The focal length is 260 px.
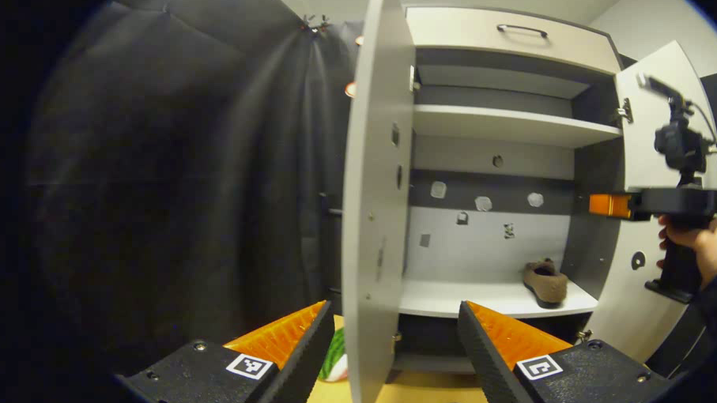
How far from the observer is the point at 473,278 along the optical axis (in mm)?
642

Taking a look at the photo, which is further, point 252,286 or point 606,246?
point 252,286

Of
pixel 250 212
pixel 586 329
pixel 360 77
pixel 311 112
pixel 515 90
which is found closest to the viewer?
pixel 360 77

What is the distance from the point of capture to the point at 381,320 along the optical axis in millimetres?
336

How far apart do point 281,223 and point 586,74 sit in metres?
1.07

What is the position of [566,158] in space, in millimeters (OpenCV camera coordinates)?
(584, -138, 530)

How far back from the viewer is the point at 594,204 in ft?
1.35

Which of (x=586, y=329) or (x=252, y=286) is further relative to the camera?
(x=252, y=286)

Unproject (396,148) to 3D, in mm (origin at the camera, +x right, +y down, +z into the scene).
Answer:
(51, -84, 338)

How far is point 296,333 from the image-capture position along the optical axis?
10.9 cm

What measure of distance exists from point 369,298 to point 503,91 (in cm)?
67.8

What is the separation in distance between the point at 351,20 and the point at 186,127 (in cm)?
87.8

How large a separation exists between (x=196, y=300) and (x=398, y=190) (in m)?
0.57

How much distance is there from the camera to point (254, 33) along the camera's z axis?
1.786 feet

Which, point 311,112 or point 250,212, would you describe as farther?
point 311,112

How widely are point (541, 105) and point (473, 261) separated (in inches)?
22.13

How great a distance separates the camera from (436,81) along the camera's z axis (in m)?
0.58

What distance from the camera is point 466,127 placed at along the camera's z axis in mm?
493

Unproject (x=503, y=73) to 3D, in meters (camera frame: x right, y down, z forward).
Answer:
(0.326, -0.345, 0.448)

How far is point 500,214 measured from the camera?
62.1 centimetres

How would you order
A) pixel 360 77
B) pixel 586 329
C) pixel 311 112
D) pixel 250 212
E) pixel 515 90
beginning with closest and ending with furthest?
1. pixel 360 77
2. pixel 586 329
3. pixel 515 90
4. pixel 250 212
5. pixel 311 112

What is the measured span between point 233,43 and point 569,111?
965 millimetres

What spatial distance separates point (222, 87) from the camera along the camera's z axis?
1.672 feet
